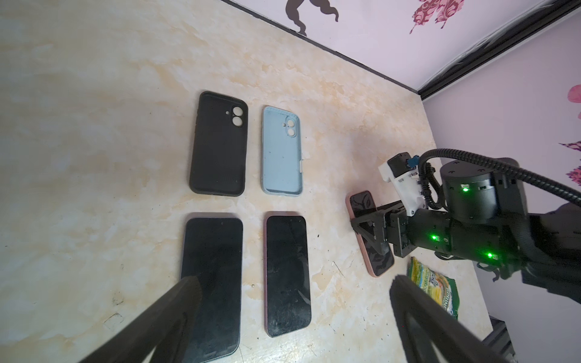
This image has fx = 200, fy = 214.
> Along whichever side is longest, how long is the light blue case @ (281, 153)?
About 0.152 meters.
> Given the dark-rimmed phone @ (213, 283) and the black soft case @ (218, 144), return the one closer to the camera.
The dark-rimmed phone.
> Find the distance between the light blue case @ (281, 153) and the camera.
About 0.359 meters.
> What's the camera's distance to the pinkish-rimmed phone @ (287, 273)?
About 0.296 meters.
